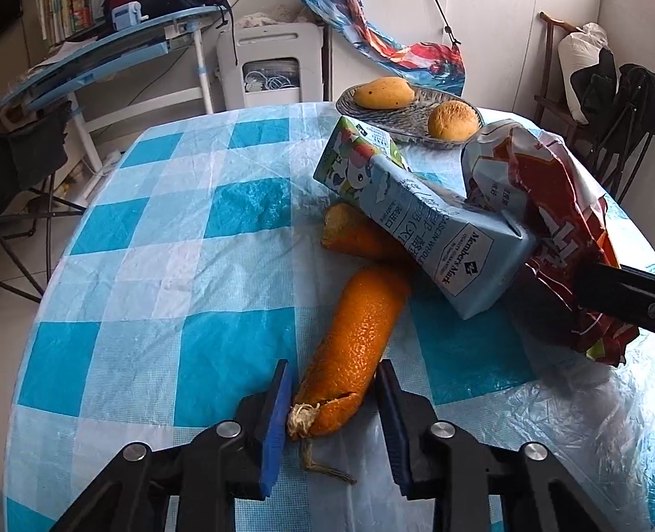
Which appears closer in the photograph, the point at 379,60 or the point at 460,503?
the point at 460,503

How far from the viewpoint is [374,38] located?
84.0 cm

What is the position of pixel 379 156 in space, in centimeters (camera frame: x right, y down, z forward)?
(2.5, -5.3, 14.7)

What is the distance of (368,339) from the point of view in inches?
4.59

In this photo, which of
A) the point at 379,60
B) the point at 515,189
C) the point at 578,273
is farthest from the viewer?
the point at 379,60

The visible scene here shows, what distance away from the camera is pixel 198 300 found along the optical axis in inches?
5.89

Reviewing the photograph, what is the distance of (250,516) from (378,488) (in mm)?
48

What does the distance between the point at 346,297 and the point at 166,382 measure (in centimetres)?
8.7

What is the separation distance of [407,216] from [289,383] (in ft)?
0.277

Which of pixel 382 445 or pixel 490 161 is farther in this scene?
pixel 490 161

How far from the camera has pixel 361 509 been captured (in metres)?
0.087

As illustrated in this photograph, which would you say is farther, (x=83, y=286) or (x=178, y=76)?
(x=178, y=76)

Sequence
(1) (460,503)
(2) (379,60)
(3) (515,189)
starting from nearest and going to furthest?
1. (1) (460,503)
2. (3) (515,189)
3. (2) (379,60)

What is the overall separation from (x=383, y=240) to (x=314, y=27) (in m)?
1.036

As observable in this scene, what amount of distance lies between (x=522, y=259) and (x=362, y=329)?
0.072m

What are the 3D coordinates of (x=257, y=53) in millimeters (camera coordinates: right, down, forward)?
(-232, -716, 877)

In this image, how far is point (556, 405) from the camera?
10.7 cm

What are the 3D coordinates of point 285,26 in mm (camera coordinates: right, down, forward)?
(-137, -790, 817)

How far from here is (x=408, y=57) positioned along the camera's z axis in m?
0.884

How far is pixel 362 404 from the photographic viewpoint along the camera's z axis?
115mm

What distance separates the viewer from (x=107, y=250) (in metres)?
0.175

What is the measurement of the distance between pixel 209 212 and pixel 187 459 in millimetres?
164

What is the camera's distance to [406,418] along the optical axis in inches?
3.12
